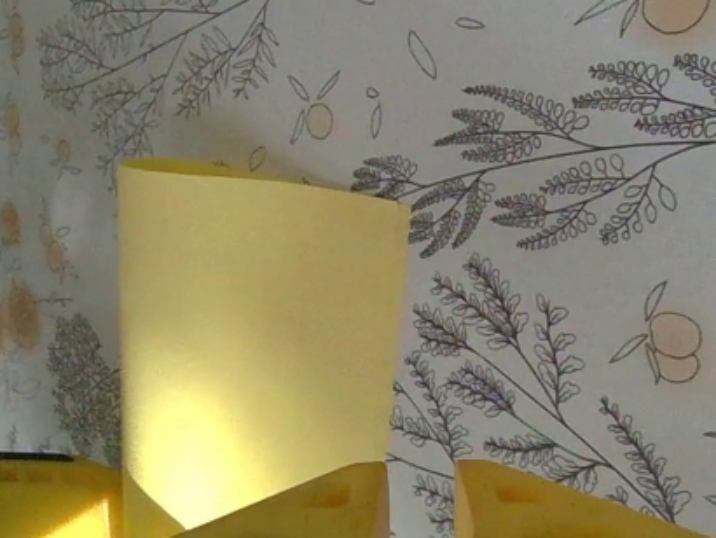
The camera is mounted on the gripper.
- How much larger is the depth of the spot at pixel (34, 411) than that of the spot at pixel (102, 388) (cm)? Leave out the unit.
= 4.2
- Identify whichever of the spot at pixel (444, 154) and the spot at pixel (182, 493) lies farther from the camera.
= spot at pixel (182, 493)
- Can you estimate how far the spot at pixel (182, 493) is from the spot at pixel (102, 388) (cm)? Leave out the unit.
= 7.1
- Tell me the distance from the viewpoint to the spot at pixel (206, 498). Measure in cm. Leave out the unit.
= 20.5
- i need the depth for the spot at pixel (626, 327)
Measure in cm. Leave out the unit.
= 12.9
- How much distance separates the camera from the spot at pixel (147, 460) (cm)? Leave out the unit.
= 21.9
